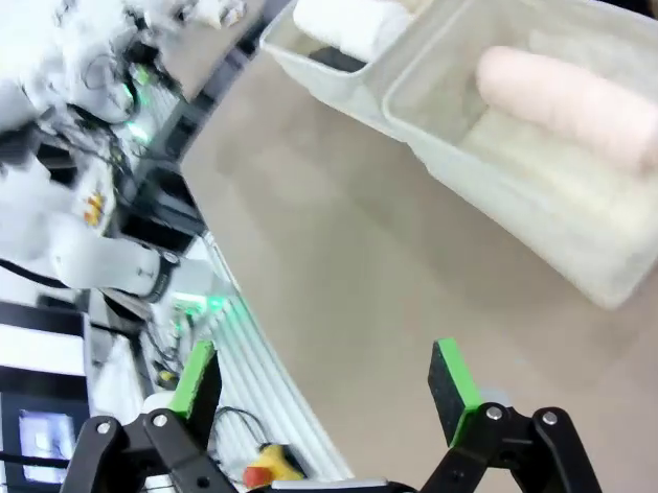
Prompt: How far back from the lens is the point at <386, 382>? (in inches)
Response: The point at <386, 382> has a depth from the camera of 15.4in.

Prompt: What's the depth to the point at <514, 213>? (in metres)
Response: The point at <514, 213> has a depth from the camera of 0.276m.

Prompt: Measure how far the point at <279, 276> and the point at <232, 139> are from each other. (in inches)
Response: Measured point to point, the point at <279, 276> and the point at <232, 139> are 14.5in apart.

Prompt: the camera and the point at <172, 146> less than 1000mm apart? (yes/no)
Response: No.

